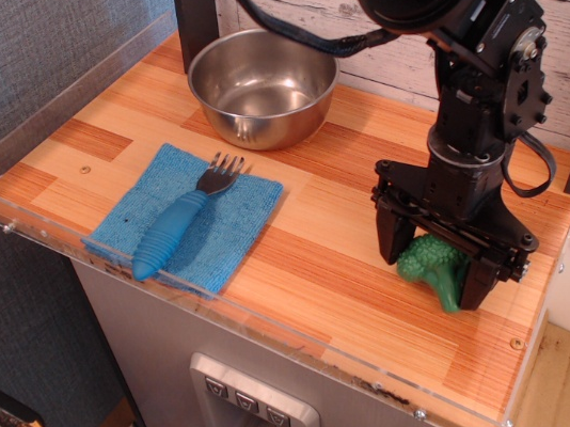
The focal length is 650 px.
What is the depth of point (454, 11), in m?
0.22
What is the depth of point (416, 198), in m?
0.37
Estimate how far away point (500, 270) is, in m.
0.36
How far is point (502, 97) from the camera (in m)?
0.31
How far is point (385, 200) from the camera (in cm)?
38.8
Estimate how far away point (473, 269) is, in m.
0.36
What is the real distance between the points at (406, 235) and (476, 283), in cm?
6.2
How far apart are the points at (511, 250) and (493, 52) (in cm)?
13.1
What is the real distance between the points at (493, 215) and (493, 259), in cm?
2.5
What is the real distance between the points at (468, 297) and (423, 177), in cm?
7.5
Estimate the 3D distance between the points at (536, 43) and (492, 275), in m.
0.13
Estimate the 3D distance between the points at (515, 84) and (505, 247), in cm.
10.7
